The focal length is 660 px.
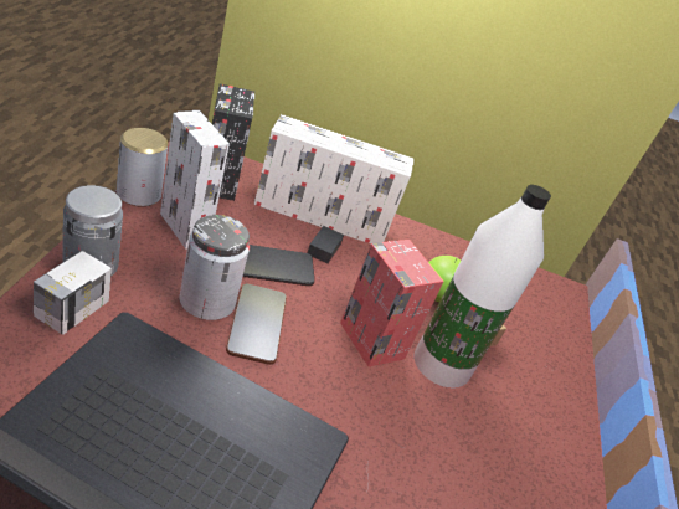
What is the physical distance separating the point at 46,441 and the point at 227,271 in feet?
0.985

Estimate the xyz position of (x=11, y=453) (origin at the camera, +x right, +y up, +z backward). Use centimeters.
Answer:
(-28.4, -17.3, -55.4)

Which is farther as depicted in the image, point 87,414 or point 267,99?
point 267,99

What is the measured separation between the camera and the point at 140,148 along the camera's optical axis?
3.309ft

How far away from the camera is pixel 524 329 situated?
110.6 centimetres

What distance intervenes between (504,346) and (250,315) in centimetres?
40.8

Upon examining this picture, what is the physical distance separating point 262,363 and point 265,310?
94 mm

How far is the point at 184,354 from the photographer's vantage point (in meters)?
0.846

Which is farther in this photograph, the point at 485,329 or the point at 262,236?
the point at 262,236

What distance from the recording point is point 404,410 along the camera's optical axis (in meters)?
0.896

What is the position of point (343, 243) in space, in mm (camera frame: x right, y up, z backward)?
(5, 18, -1151)

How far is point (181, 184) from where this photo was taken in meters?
0.989

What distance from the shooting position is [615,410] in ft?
3.123

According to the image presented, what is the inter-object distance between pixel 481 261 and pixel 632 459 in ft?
1.032

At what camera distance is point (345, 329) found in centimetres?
98.0

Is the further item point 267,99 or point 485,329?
point 267,99

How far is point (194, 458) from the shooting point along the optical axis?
28.85 inches
